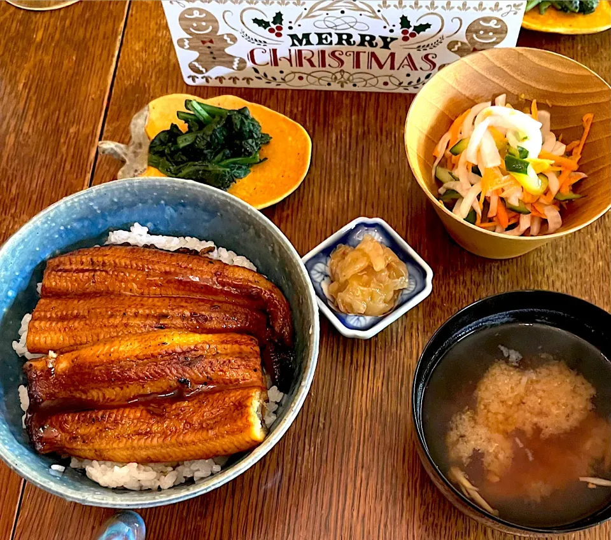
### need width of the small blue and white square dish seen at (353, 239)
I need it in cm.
roughly 6.8 cm

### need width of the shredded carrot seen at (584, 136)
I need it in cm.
roughly 0.3 cm

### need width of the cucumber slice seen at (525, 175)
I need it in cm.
roughly 1.1 cm

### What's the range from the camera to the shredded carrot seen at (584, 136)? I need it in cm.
About 50.2 cm from the camera.

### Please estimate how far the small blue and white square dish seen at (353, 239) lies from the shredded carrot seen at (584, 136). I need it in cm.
My estimate is 14.3 cm.

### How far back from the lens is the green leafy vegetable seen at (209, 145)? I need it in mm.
Its depth is about 539 mm.

